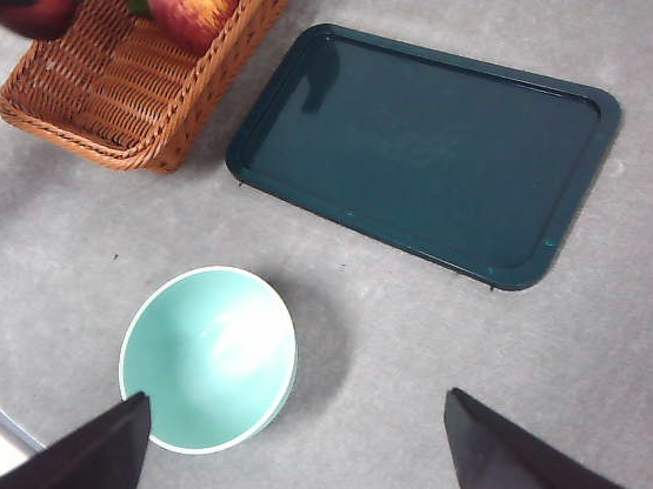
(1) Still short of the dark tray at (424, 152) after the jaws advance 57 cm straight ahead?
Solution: No.
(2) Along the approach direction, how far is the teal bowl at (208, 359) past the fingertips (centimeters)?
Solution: Around 24.0 cm.
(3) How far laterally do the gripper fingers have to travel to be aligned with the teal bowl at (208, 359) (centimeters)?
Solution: Left: 6.6 cm.
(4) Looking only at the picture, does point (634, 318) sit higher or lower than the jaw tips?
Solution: Higher.
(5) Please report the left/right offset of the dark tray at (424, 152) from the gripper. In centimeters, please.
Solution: Right: 9.5 cm.
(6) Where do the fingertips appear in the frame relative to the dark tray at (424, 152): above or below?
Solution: Below.
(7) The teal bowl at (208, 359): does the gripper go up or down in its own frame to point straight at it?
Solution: Down.
